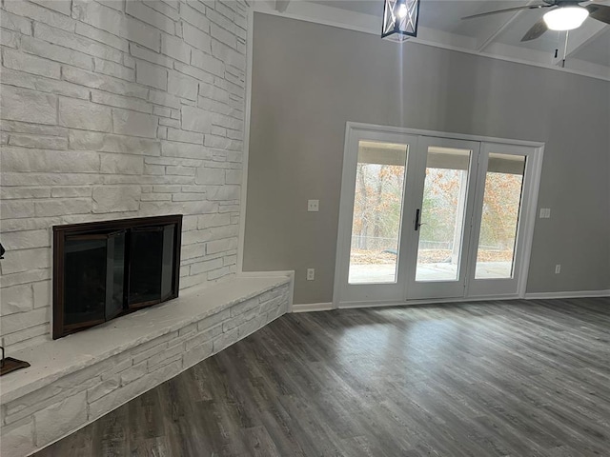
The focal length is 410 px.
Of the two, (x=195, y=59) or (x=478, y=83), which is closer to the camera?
(x=195, y=59)

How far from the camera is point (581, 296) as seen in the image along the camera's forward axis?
18.3 feet

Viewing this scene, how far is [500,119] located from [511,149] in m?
0.41

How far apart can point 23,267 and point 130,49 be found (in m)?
1.46

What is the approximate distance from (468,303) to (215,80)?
150 inches

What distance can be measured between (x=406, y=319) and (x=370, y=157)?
174 cm

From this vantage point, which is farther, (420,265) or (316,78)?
(420,265)

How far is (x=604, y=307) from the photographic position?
516 cm

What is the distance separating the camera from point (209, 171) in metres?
3.46

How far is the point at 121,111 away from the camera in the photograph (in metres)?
2.60

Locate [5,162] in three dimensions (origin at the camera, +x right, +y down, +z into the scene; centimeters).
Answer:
(-147, -32, 202)

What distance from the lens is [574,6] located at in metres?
2.54

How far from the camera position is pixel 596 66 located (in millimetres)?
5086

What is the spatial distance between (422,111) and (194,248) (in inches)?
111

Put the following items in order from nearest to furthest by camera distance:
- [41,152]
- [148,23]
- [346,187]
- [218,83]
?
[41,152] < [148,23] < [218,83] < [346,187]

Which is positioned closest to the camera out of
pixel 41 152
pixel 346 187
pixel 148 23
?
pixel 41 152

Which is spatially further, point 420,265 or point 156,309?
point 420,265

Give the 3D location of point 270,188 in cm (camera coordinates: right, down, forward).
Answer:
(-34, -39, 400)

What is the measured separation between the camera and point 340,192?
4.27 m

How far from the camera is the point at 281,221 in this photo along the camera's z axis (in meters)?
4.09

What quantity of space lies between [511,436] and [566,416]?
1.73ft

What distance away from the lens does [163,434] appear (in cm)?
217

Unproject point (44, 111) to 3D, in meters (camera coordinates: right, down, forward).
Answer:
(-1.37, -0.61, 2.16)
